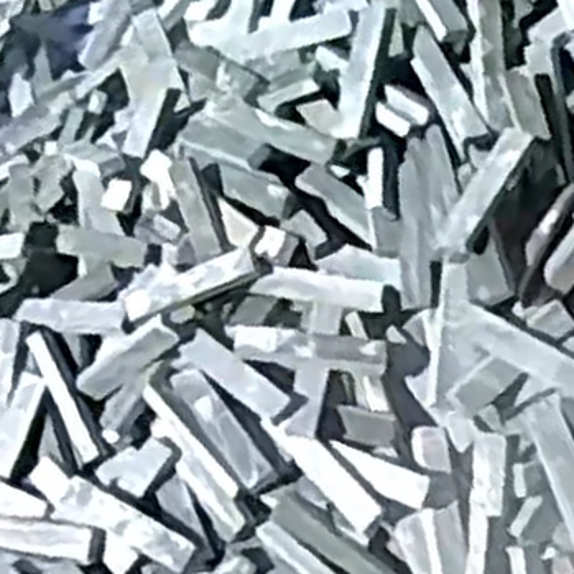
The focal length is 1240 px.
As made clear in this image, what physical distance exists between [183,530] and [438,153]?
0.615ft

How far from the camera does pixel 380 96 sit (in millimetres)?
528

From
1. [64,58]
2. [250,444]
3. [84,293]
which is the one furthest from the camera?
[64,58]

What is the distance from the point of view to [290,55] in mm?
547

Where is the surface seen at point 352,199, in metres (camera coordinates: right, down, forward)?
(0.029, -0.039, 0.548)

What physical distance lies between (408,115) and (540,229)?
0.073 meters

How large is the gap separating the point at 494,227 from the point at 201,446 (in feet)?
0.490

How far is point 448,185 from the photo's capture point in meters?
0.519

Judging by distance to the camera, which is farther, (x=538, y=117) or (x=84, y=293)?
(x=84, y=293)

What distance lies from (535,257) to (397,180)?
0.067m

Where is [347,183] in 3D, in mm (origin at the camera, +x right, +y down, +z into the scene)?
(27, -46, 550)

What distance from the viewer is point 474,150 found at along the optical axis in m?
0.521

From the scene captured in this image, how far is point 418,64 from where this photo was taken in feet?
1.751

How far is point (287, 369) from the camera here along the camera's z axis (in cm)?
51.7

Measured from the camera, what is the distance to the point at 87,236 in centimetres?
58.0

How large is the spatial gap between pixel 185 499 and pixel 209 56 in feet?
0.657

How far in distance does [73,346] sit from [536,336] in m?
0.203

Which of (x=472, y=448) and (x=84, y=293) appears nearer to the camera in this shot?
(x=472, y=448)

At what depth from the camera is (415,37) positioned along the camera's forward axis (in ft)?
1.752

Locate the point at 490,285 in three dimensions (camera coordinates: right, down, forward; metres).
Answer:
(0.081, -0.001, 0.499)

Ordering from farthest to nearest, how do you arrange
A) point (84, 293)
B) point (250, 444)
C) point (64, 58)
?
point (64, 58)
point (84, 293)
point (250, 444)

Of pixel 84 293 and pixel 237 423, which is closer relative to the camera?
pixel 237 423

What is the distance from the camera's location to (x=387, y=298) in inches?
20.81
